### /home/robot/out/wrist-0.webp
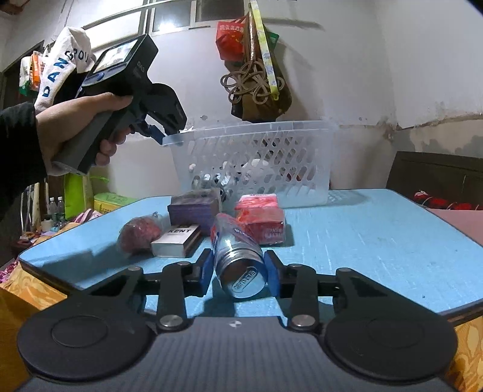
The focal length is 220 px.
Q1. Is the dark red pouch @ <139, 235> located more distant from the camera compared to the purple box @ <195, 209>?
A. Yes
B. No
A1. B.

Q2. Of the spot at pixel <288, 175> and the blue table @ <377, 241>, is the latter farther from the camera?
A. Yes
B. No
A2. B.

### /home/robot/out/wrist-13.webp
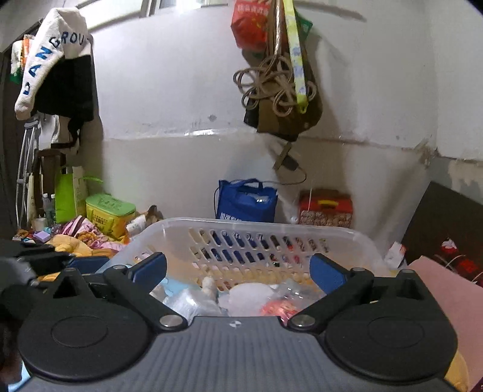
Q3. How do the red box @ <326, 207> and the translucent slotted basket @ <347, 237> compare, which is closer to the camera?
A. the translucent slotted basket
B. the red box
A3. A.

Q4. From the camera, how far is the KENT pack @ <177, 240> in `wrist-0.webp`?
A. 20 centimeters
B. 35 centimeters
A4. A.

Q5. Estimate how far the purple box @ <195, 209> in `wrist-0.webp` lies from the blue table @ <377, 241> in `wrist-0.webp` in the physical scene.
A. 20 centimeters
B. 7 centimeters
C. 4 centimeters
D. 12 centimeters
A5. A.

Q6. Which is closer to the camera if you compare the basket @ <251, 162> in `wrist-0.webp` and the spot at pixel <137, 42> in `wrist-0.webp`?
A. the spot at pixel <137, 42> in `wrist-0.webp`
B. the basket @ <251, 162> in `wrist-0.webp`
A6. A.

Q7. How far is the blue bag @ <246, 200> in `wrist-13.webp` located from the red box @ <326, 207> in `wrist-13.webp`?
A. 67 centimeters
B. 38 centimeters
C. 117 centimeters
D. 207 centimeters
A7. B.

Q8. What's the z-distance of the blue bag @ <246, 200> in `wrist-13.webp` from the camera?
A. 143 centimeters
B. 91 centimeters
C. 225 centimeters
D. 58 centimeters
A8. B.

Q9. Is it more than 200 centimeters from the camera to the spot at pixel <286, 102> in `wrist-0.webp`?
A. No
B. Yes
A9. A.

